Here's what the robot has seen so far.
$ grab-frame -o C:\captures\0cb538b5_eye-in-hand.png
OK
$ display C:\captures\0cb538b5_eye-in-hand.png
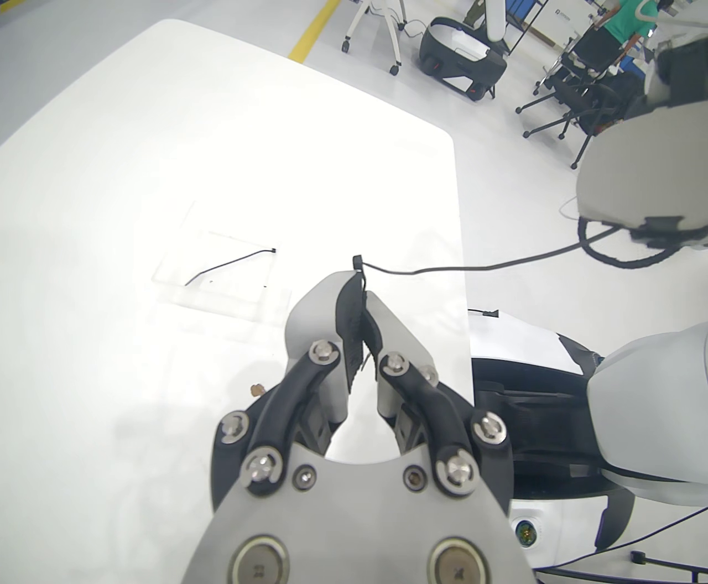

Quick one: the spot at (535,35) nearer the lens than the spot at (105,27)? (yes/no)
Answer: no
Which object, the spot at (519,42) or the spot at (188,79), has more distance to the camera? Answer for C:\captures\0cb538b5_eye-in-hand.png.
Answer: the spot at (519,42)
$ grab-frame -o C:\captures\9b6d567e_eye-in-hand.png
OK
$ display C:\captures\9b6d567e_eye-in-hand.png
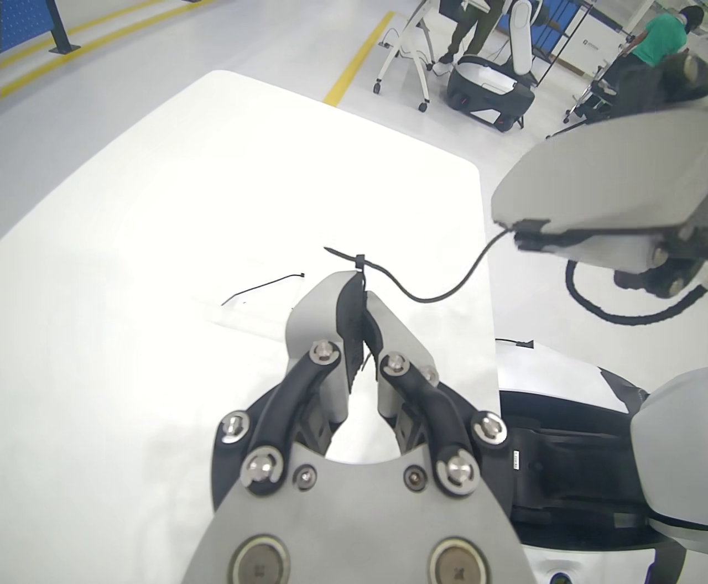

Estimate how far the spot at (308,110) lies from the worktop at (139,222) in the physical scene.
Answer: 0.38 m
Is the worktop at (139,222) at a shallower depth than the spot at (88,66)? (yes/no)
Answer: yes
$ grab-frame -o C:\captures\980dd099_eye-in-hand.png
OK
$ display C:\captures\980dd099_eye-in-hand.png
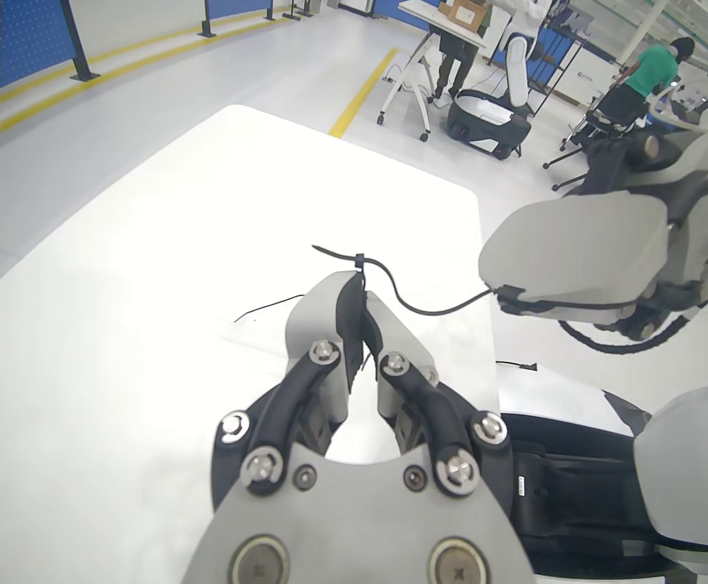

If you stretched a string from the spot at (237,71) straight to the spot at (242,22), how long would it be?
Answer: 1.24 m
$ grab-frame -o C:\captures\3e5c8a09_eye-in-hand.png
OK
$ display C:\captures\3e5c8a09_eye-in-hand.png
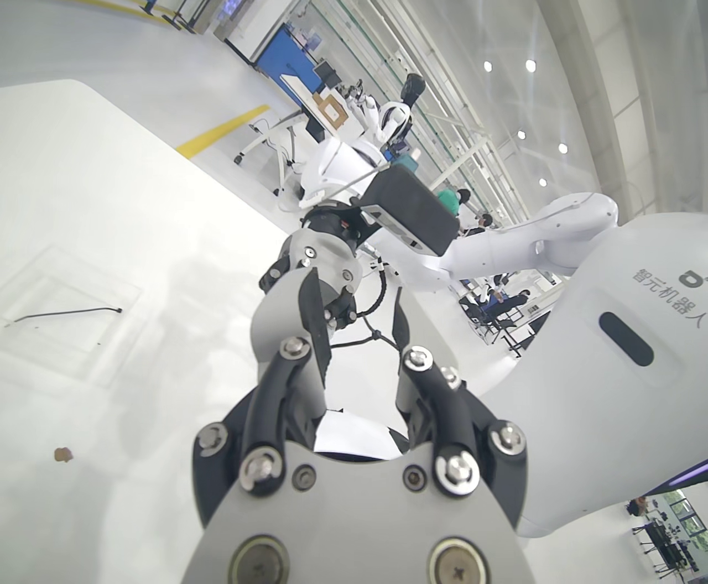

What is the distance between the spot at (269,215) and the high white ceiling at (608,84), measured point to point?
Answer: 4.83 m
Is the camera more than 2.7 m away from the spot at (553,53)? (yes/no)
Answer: yes
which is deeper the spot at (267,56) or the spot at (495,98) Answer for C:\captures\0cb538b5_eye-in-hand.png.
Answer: the spot at (495,98)
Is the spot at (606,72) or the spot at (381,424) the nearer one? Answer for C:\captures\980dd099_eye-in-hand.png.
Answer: the spot at (381,424)
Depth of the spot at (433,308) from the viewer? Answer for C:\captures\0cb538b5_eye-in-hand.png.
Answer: 0.35 m
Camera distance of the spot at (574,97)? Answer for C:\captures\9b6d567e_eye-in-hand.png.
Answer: 3.21 m
